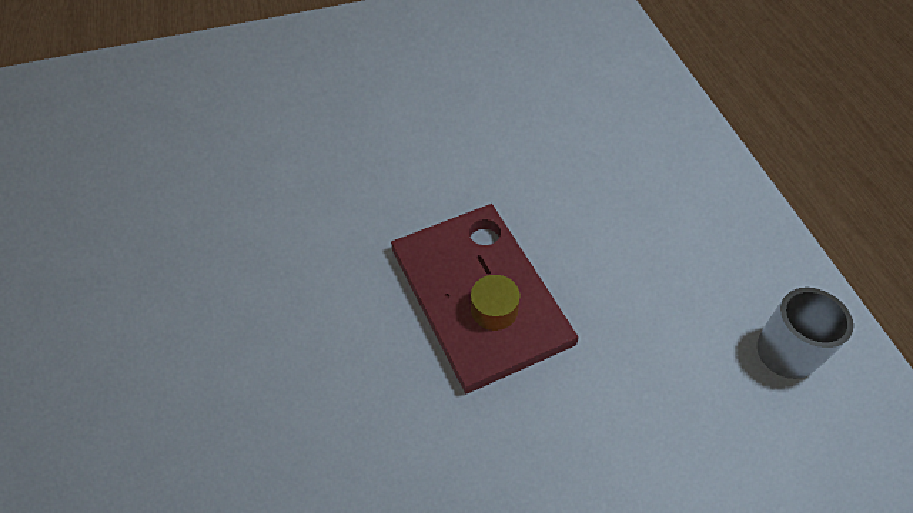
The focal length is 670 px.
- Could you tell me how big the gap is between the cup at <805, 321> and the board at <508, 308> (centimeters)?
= 16.9
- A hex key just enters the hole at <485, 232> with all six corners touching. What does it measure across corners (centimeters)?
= 3.4
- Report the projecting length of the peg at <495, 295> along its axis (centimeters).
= 2.7
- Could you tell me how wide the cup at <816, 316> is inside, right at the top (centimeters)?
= 5.0
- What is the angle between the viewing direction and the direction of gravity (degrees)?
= 35
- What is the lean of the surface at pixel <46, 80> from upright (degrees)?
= 90
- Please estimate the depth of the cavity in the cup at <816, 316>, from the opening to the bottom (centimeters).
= 6.3
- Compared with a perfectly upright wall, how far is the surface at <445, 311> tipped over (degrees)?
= 90
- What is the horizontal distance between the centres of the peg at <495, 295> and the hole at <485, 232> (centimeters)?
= 9.4
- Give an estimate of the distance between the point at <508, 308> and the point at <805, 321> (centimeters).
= 27.9
